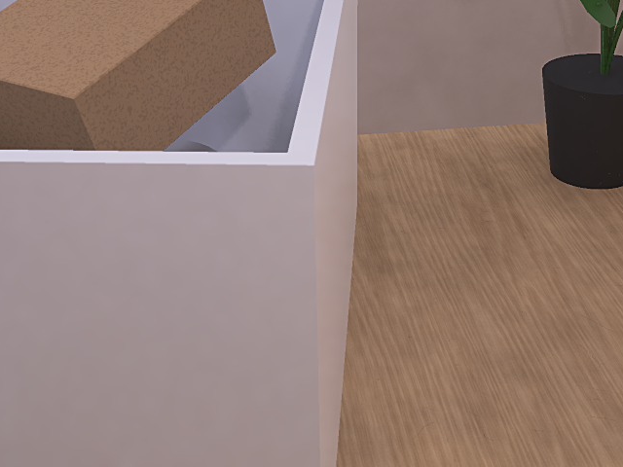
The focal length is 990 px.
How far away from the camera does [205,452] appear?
0.393 m

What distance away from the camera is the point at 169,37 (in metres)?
0.525

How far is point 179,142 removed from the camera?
2.364ft

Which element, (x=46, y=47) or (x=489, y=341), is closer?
(x=46, y=47)

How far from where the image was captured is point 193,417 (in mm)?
384

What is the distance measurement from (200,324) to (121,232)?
46mm

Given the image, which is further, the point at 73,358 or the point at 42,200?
the point at 73,358

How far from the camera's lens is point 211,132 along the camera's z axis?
2.466 ft

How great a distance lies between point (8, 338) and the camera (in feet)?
1.223

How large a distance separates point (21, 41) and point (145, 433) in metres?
0.260

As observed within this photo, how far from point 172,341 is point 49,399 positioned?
2.36 inches

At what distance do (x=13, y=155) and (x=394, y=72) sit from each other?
0.819 m

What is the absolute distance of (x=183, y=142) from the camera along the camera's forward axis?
2.362ft

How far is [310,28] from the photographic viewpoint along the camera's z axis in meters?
0.707

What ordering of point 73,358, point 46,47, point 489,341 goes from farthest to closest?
point 489,341 → point 46,47 → point 73,358

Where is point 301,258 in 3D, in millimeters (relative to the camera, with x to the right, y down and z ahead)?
(-4, 9, 346)

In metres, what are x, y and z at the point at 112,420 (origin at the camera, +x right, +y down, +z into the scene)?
(-0.079, 0.074, 0.388)

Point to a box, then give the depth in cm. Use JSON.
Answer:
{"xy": [98, 71], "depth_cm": 49.7}
